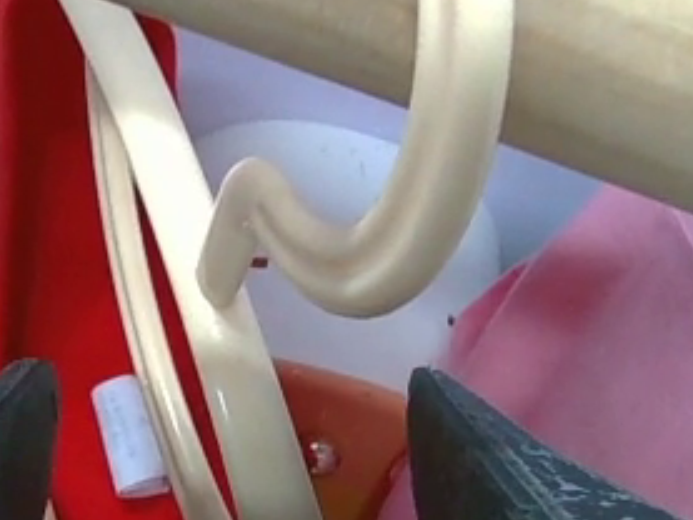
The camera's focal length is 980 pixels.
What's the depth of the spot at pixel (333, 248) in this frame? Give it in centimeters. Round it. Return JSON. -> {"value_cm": 10}
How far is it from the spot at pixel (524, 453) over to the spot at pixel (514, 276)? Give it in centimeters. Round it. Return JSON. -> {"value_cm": 32}
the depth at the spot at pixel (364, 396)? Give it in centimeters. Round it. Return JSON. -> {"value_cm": 44}
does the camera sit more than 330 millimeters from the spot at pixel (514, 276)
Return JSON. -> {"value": true}
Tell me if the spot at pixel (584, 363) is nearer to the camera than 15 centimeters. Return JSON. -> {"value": false}
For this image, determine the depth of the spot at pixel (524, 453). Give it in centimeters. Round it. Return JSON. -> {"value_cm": 12}
